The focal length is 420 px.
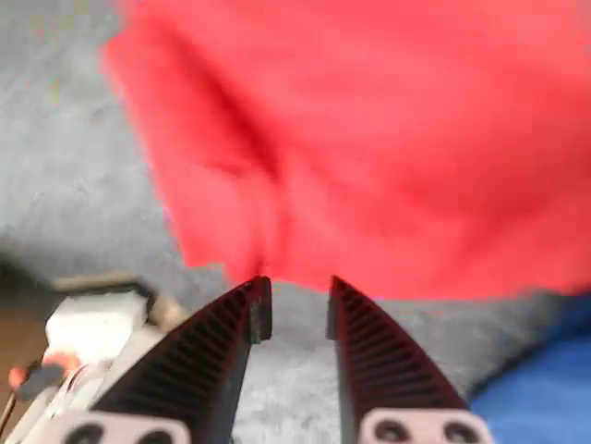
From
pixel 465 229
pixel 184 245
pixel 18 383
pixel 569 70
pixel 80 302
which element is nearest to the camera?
pixel 569 70

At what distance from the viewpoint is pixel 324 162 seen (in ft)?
0.558

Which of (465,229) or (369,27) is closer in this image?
(369,27)

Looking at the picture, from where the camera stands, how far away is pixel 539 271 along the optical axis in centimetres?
17.9

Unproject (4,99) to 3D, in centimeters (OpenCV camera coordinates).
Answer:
(-12.7, -5.2, 17.5)

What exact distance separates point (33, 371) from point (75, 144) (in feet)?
0.541

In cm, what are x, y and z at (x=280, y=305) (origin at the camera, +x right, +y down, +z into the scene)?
(-1.3, 4.5, 22.3)

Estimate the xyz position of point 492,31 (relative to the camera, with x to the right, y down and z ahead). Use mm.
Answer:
(61, -62, 135)

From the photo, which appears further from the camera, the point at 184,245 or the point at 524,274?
the point at 184,245

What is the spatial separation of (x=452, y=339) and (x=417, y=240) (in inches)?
2.67

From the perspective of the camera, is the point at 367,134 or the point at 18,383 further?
the point at 18,383

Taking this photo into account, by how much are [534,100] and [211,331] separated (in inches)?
5.15

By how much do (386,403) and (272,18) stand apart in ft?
0.409

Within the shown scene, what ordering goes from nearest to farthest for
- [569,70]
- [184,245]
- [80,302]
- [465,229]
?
[569,70], [465,229], [184,245], [80,302]

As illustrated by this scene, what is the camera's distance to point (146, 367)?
0.292ft

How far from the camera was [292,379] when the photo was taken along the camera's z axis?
0.260m

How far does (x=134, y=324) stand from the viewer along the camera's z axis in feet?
0.748

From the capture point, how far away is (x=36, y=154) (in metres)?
0.190

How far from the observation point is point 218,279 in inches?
8.62

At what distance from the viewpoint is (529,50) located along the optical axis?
5.38 inches

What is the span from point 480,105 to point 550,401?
5.64 inches

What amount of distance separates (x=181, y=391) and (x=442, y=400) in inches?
2.03

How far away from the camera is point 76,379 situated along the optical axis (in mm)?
240
